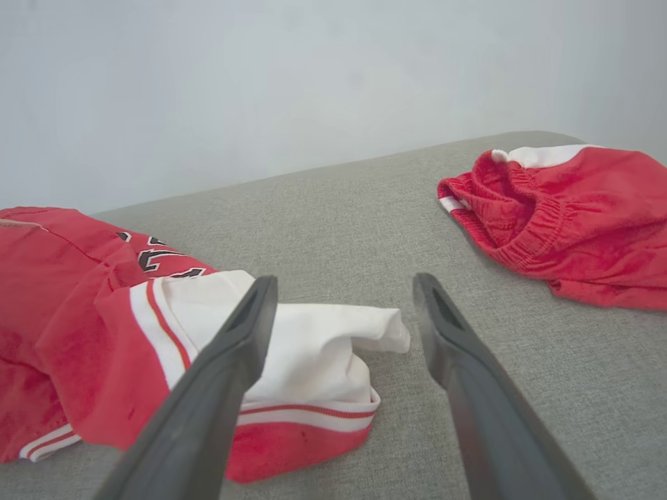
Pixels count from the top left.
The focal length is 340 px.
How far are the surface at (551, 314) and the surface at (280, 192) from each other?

29.1 cm

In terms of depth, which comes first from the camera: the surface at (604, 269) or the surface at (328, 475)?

The surface at (328, 475)

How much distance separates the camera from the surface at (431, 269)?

23.3 cm

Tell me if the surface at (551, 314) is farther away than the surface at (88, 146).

No

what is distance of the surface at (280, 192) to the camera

38.6 cm

